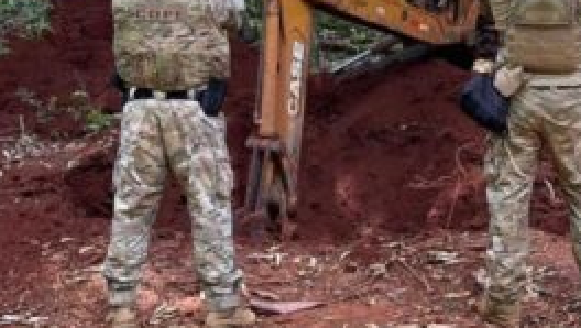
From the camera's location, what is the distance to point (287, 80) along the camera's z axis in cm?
637

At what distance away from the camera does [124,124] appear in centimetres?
558

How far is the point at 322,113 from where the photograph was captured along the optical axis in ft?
27.5

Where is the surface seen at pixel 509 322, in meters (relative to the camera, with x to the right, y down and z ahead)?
(1.07, 0.78, 5.45)

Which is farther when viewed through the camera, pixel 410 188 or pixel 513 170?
pixel 410 188

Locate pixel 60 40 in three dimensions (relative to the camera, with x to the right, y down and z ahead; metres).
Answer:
(-2.08, -1.13, 10.49)

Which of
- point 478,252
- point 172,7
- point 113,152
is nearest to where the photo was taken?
point 172,7

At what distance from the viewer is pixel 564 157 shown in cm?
547

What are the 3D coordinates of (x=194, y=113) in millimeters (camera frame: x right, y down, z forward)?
(-460, -248, 5520)

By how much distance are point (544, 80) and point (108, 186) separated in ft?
10.8

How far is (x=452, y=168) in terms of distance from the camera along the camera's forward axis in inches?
291

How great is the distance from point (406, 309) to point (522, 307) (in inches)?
24.2

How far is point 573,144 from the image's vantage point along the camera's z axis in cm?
545

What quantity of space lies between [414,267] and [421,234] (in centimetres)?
56

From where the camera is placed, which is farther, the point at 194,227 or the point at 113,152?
the point at 113,152

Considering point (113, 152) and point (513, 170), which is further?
point (113, 152)

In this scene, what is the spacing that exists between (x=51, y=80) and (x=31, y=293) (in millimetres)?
4166

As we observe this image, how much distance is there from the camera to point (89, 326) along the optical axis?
5.58 metres

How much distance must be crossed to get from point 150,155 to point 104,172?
226 centimetres

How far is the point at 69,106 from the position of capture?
9.45 m

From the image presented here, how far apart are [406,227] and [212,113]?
1.89m

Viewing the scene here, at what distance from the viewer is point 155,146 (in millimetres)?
5537

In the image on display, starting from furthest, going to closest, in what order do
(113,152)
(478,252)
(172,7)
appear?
(113,152)
(478,252)
(172,7)
